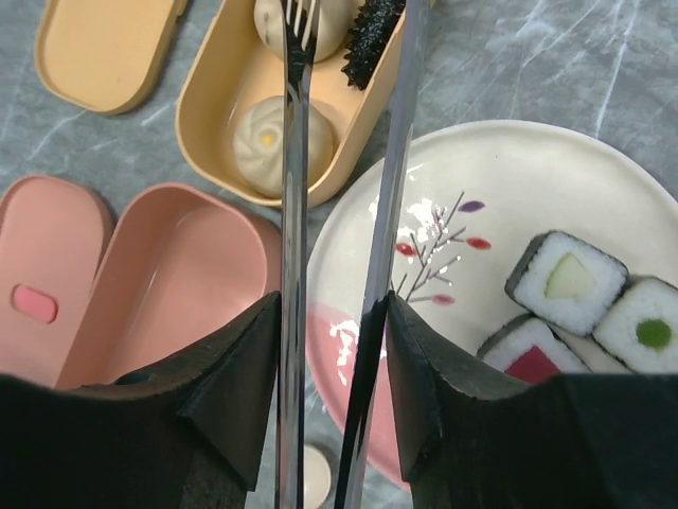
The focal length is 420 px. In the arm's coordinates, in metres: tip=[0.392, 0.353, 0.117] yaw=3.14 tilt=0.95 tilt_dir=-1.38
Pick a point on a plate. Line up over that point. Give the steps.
Plate: pixel (510, 180)
Going straight down, the gripper lands at: (332, 303)
Gap right in the picture ≈ 0.070 m
Gap up in the picture ≈ 0.060 m
Picture right, in the arm's axes = (cos(yaw), sin(yaw)) = (cos(3.14), sin(3.14)) = (-1.000, 0.002)
Picture up, in the arm's axes = (-sin(yaw), cos(yaw)) = (-0.002, -1.000)
Move = gap right × picture right + gap up × picture up = 0.070 × (-1.000, 0.002) + 0.060 × (-0.002, -1.000) = (-0.070, -0.060) m
Target = tip + move = (0.392, 0.353) + (-0.070, -0.060) = (0.322, 0.293) m
Length of the move = √((-0.070)² + (-0.060)²) = 0.092 m
Lined up before the move (within 0.02 m)? 0.092 ≥ 0.02, so no
